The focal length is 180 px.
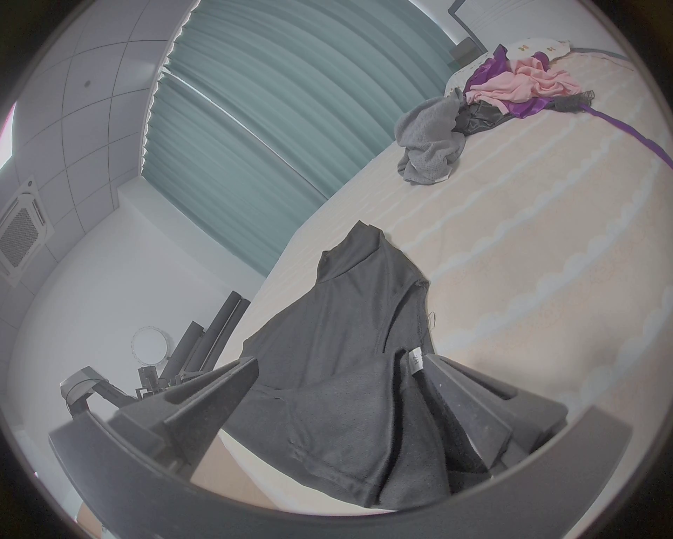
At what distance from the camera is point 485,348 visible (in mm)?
103

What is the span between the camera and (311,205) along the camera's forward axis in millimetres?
1799

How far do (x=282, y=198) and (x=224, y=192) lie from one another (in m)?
0.765

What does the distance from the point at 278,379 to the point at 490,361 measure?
0.302m

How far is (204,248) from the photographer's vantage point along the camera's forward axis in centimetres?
216.2

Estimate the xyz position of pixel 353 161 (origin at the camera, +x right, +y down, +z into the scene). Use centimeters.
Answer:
(14.5, -92.1, 141.1)

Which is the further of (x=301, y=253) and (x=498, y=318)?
(x=301, y=253)

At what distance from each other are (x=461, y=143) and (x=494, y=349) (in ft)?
1.350

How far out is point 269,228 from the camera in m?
2.116

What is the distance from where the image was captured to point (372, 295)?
0.235 meters

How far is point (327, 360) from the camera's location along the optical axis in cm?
21.9

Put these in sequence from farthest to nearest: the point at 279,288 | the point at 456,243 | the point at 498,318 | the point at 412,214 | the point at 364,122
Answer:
the point at 364,122 > the point at 279,288 > the point at 412,214 > the point at 456,243 > the point at 498,318

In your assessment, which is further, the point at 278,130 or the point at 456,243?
the point at 278,130

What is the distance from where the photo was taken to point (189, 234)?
206.8cm

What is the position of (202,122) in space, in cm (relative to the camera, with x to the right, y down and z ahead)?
(-136.5, -148.9, 125.6)

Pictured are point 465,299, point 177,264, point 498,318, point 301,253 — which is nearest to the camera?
point 498,318

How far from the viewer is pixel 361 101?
3.537 feet

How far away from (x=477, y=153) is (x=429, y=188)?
11.7 centimetres

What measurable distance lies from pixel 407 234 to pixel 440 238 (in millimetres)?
64

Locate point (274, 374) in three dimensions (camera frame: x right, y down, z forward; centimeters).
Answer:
(-11.3, 19.2, 29.5)

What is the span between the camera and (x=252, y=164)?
158.8cm

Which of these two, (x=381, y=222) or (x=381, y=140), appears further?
(x=381, y=140)

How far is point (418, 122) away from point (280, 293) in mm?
628
